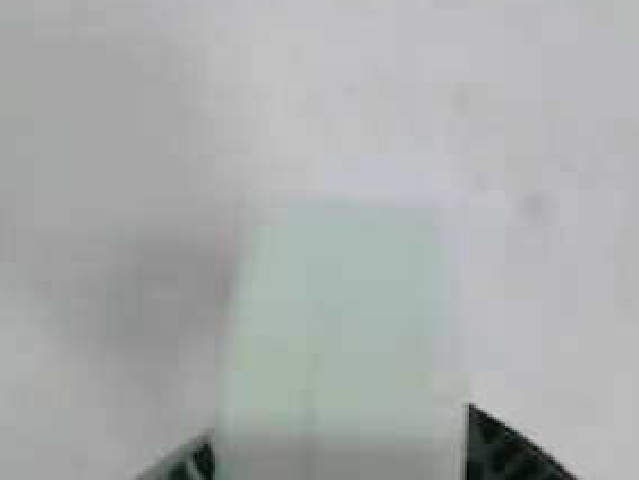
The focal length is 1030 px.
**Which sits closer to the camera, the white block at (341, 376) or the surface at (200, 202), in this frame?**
The white block at (341, 376), it seems.

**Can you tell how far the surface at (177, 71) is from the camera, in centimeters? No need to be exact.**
The camera is 12 cm from the surface at (177, 71).

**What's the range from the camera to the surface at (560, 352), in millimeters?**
It's roughly 143 mm from the lens.

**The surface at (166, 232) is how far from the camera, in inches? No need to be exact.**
Somewhere near 5 in.

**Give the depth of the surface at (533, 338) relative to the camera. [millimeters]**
Looks like 141 mm.

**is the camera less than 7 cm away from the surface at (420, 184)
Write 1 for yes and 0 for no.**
0

